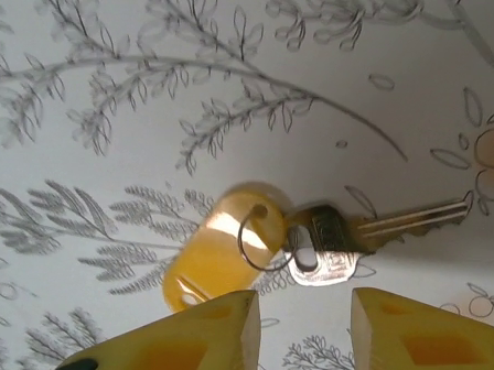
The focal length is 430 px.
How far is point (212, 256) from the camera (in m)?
0.125
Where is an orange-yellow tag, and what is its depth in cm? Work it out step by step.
Position in the image: (210, 269)
Opposite edges: (194, 235), (255, 279)
Apparent size = √((255 − 194)² + (279 − 235)²) = 75 px
Physical size ≈ 2.2 cm
Distance from the camera = focal length × physical size ÷ apparent size = 430 × 2.2 ÷ 75 = 12.6 cm
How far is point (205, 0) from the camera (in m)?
0.114
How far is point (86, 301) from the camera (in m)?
0.137
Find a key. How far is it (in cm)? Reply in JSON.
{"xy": [342, 241], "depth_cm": 12.3}
